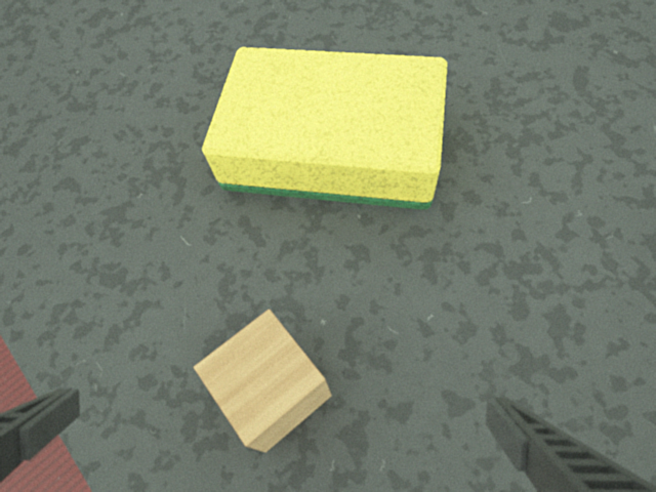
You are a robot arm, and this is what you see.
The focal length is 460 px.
distance from camera to the cube at 263,382: 16.3 centimetres
distance from camera to pixel 330,470: 18.0 centimetres
distance from camera to the sponge at 330,126: 21.7 centimetres
distance from camera to pixel 176,60: 29.5 centimetres
